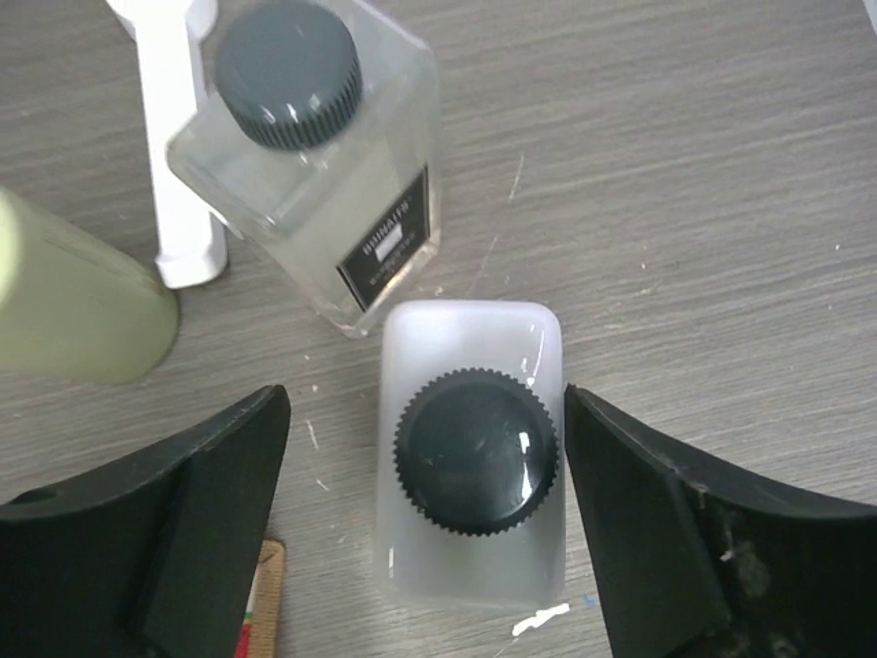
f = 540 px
Distance from the claw tips to the dark cap @ (476, 453) is estimated at 3.9 centimeters.
